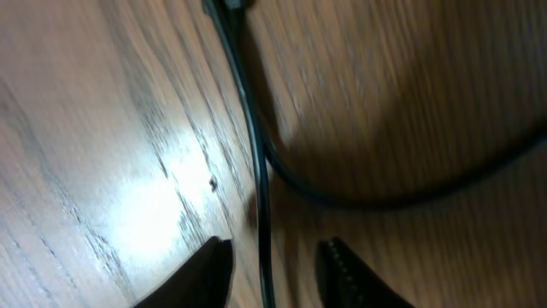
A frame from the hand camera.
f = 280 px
What's the z-distance of the surface at <139, 98> from the camera?
Answer:
~10.3 cm.
I'd like the distance from the camera to the surface at <225, 264>.
Answer:
~10.1 cm.
Estimate depth: the surface at <72, 190>.
Answer:
~11.2 cm.
